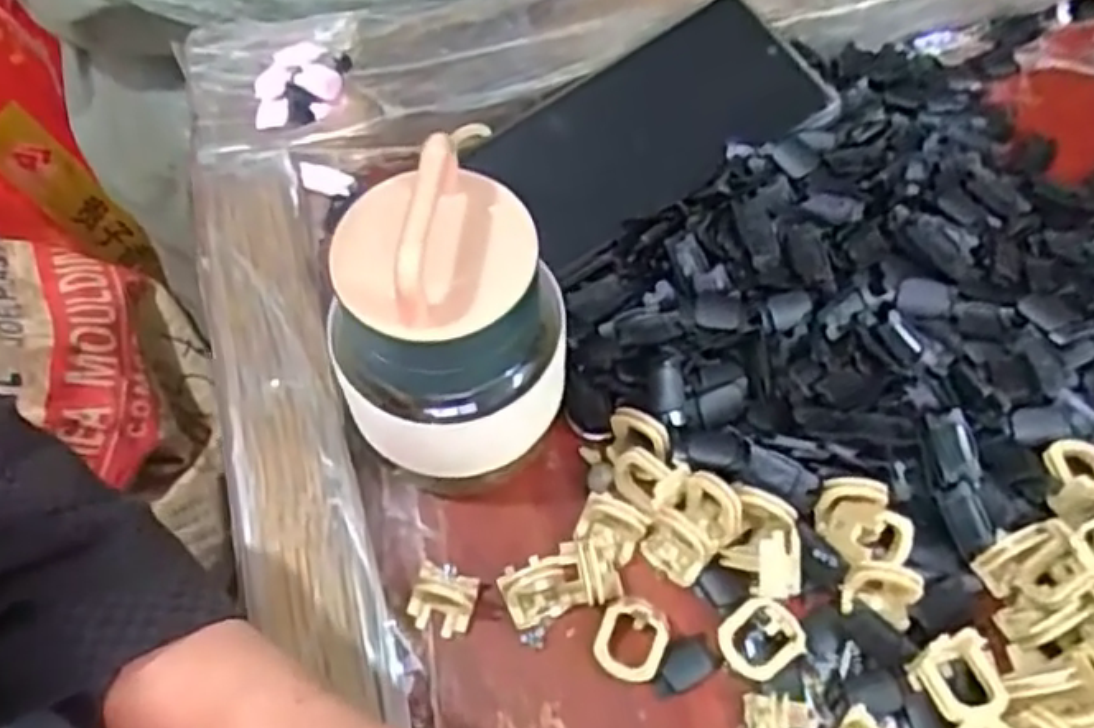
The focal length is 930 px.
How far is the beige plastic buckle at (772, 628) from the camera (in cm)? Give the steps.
Edge pixels: (727, 665), (793, 613)
Real size ≈ 2.7 cm
Size in the image = √((793 − 727)² + (665 − 613)²) = 84 px
Distance from the camera = focal length × real size ÷ size in the image = 930 × 2.7 ÷ 84 = 29.9 cm
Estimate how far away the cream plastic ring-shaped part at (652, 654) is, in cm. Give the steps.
Edge pixels: (645, 600), (617, 679)
Real size ≈ 2.7 cm
Size in the image = √((645 − 617)² + (679 − 600)²) = 84 px
Distance from the camera = focal length × real size ÷ size in the image = 930 × 2.7 ÷ 84 = 29.9 cm
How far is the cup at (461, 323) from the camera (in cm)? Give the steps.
Edge pixels: (465, 124), (463, 479)
Real size ≈ 11.1 cm
Size in the image = √((465 − 463)² + (479 − 124)²) = 355 px
Distance from the camera = focal length × real size ÷ size in the image = 930 × 11.1 ÷ 355 = 29.1 cm
